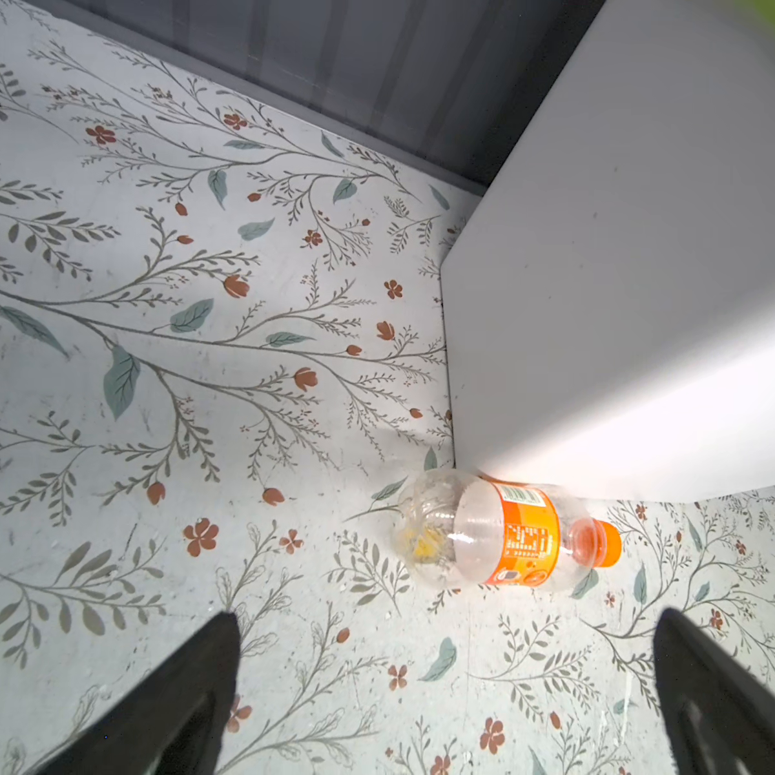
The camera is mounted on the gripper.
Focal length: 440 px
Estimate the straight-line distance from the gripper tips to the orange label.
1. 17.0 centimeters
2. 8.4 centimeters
1. 17.0 centimeters
